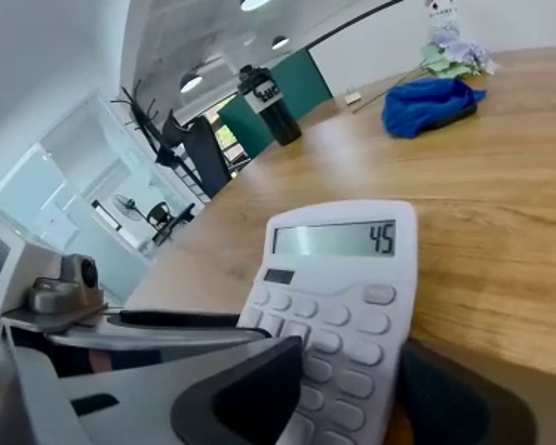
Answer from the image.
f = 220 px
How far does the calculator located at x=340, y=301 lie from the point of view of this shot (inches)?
4.0in.

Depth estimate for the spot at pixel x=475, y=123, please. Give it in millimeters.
175mm.

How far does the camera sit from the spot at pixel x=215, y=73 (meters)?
5.007m.

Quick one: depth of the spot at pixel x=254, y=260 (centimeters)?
24.7cm.

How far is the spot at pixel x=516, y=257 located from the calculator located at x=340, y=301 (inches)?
4.1in.

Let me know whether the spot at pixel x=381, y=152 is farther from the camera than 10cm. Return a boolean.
True

